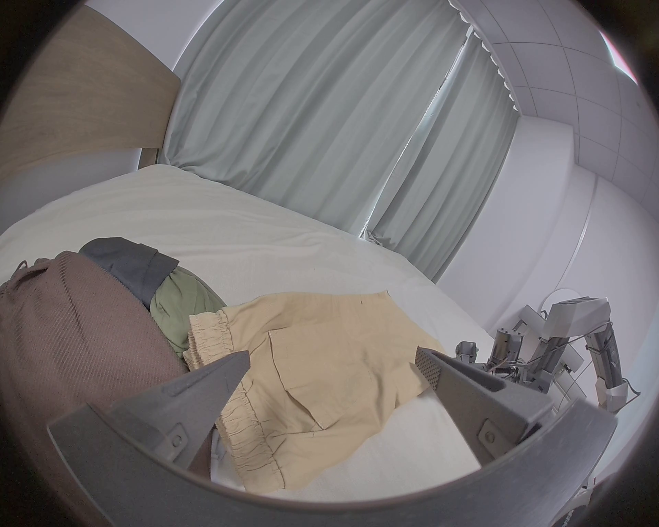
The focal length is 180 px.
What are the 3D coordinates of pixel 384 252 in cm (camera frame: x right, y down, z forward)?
(42.1, -8.7, 132.3)

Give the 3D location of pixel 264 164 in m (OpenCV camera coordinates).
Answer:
(-0.384, -0.589, 0.934)

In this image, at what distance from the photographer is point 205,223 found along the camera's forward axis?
0.409 meters

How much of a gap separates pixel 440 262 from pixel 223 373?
226.5cm

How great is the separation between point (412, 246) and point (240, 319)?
1781 mm

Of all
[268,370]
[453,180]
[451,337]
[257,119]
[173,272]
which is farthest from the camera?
[453,180]

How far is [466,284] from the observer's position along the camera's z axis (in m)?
1.723

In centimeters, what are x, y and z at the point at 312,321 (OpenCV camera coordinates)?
(-2.5, 8.5, 25.5)

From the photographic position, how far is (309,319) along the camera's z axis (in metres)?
0.250

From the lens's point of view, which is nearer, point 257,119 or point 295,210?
point 257,119

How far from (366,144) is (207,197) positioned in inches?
38.84

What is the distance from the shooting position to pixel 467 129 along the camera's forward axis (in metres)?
1.101

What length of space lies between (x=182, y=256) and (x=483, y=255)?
7.901 feet

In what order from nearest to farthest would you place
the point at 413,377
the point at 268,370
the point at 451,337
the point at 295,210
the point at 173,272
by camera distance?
1. the point at 268,370
2. the point at 173,272
3. the point at 413,377
4. the point at 451,337
5. the point at 295,210

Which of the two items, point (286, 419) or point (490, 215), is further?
point (490, 215)

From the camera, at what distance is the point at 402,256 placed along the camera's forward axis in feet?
5.427

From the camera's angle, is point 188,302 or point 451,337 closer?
point 188,302

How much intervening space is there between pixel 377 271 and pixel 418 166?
1010 mm

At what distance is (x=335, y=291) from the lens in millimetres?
448

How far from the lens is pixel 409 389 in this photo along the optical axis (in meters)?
0.237

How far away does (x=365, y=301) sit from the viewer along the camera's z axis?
413mm

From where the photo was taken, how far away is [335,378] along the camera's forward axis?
0.672 ft

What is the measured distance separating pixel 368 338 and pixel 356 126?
1.180 metres
